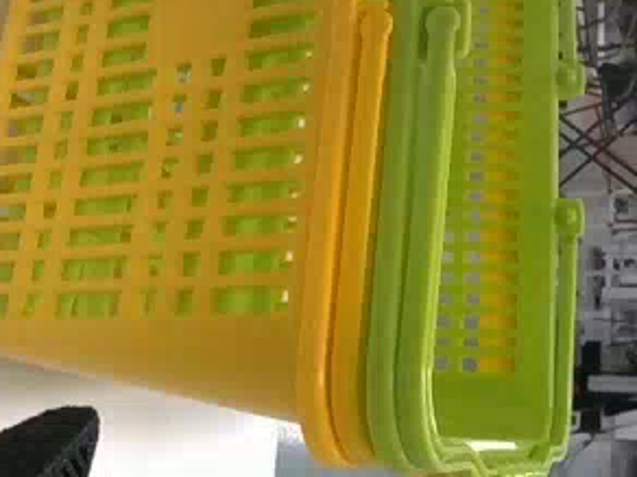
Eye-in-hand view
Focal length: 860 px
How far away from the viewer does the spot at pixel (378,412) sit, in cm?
Close to 23.8 cm.

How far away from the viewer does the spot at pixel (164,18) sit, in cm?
Close to 32.9 cm.

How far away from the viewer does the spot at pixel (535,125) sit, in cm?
Close to 48.8 cm.

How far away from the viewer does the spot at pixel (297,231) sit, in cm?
Close to 26.9 cm.

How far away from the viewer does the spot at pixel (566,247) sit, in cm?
Close to 47.1 cm.

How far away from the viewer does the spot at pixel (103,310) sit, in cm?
Close to 31.3 cm.

